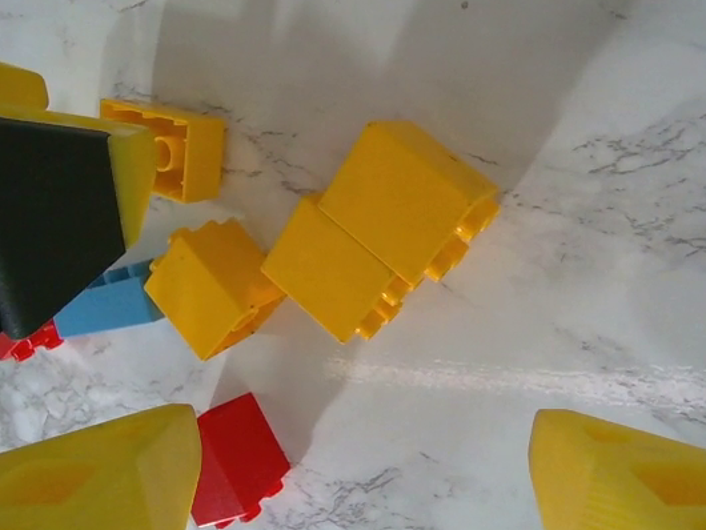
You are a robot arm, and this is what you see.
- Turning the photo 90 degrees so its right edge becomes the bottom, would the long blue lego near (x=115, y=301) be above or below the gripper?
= above
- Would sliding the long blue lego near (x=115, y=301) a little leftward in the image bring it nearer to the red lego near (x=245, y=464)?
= no
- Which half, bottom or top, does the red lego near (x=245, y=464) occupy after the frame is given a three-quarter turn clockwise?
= bottom
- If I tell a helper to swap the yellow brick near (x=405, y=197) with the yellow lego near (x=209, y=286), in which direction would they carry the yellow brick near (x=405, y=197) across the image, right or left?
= left
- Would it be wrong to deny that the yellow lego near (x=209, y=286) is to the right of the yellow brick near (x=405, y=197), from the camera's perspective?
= no
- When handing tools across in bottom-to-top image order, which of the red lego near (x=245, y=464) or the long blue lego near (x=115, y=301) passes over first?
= the red lego
